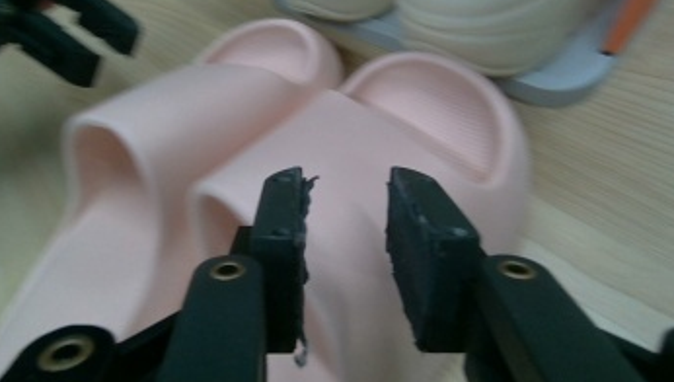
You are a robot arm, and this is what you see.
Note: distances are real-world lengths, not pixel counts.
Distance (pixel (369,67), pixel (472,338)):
15.5 centimetres
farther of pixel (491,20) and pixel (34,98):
pixel (34,98)
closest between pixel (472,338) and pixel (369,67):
pixel (472,338)
